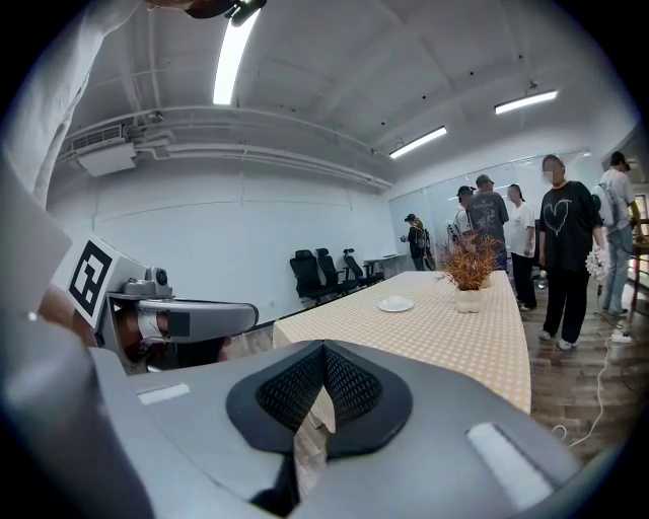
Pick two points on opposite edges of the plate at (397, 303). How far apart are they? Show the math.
True size: about 15.2 cm
Edges: (378, 304), (413, 304)
Size in the image = 413 - 378 = 35 px
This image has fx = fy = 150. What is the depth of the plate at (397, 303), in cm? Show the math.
Distance = focal length * true size / size in the image = 150 * 15.2 / 35 = 65.1 cm
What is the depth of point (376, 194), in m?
4.131
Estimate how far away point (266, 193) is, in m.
2.461
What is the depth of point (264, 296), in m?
2.366
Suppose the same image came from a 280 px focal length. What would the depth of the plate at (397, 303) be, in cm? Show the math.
Distance = focal length * true size / size in the image = 280 * 15.2 / 35 = 121.6 cm
